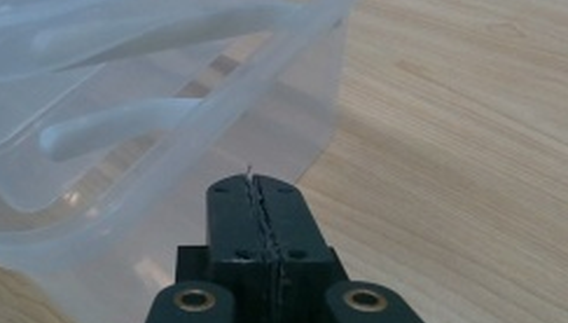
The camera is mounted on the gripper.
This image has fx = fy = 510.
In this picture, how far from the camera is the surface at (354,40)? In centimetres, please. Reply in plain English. 32.8 centimeters or so.
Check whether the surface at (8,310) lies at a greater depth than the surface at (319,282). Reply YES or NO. YES
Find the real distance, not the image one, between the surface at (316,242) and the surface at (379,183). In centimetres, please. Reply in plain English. Somewhere around 17.7 centimeters.
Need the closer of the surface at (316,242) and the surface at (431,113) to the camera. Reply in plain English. The surface at (316,242) is nearer the lens.
